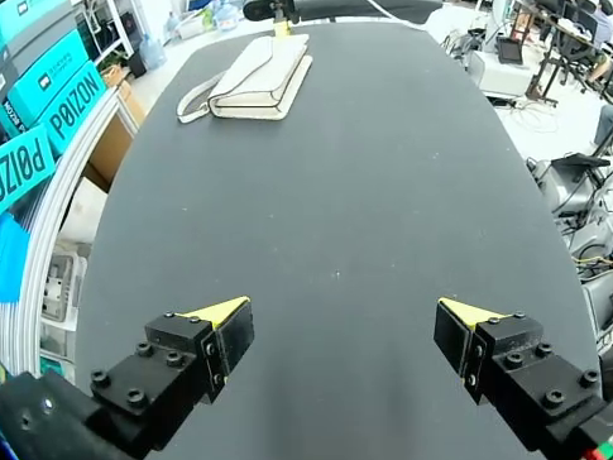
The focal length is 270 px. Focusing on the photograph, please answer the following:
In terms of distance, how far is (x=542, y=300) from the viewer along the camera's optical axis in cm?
20.7

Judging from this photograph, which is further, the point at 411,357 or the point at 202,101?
the point at 202,101

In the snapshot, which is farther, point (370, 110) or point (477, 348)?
point (370, 110)

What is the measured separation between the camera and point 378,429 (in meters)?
0.189

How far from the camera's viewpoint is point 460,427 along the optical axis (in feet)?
0.560

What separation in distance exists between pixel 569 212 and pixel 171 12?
17.106ft

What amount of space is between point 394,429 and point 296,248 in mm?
212

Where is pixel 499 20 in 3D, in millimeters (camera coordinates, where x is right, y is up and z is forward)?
(1256, 1418, 1020)

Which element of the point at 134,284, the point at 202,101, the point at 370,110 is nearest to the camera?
the point at 134,284

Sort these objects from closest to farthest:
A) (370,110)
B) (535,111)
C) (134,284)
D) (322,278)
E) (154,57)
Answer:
(322,278) < (134,284) < (370,110) < (535,111) < (154,57)

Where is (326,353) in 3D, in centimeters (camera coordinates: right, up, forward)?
(1.6, -11.6, 23.2)

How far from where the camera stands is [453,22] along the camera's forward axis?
2.036 meters

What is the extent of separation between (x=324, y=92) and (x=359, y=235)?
0.909ft

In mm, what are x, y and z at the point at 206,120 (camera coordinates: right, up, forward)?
(-184, 190, 428)

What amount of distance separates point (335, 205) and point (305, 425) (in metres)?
0.239

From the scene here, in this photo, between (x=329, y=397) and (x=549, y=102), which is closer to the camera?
(x=329, y=397)

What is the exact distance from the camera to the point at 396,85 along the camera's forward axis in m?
0.407

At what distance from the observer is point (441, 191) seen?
29.4cm

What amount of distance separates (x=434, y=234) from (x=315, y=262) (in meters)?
0.133

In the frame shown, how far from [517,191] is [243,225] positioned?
1.184 feet

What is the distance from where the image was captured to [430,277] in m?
0.249

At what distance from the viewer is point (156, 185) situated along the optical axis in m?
0.372

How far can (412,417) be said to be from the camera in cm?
18.8
